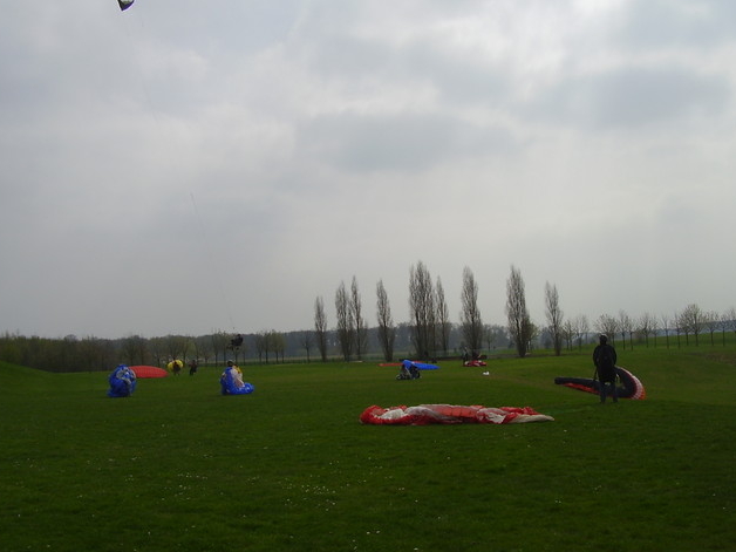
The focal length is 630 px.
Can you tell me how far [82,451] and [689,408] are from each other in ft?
56.1

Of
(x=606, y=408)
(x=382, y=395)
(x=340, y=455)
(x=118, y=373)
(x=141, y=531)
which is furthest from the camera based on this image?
(x=118, y=373)

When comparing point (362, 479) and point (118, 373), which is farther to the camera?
point (118, 373)

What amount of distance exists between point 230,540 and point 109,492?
361 cm

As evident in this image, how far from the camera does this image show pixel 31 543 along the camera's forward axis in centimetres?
829

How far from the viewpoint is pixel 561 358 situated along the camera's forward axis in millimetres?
63424

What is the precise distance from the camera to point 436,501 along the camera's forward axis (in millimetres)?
9691

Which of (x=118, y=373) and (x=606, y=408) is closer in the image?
(x=606, y=408)

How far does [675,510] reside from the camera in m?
8.60

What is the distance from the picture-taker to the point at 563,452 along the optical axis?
501 inches

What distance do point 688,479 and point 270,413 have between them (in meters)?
15.4

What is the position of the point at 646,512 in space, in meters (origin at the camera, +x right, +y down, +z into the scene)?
(3.81, 3.24, 8.58)

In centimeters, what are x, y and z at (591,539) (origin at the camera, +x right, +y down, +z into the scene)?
(273, 323, 766)

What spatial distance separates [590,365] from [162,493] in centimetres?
4409

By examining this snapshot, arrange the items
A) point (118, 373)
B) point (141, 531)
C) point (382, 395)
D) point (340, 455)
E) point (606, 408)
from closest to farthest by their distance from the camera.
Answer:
1. point (141, 531)
2. point (340, 455)
3. point (606, 408)
4. point (382, 395)
5. point (118, 373)

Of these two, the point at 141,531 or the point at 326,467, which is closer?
the point at 141,531

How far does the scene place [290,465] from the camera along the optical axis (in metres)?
12.8

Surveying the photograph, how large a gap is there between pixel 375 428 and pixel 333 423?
77.6 inches

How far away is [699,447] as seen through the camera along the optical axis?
1270 centimetres

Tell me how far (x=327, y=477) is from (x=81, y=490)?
14.0ft

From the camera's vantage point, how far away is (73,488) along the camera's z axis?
1112cm

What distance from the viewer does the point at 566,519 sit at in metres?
8.46

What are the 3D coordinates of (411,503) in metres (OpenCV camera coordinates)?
(0.67, 3.48, 9.62)
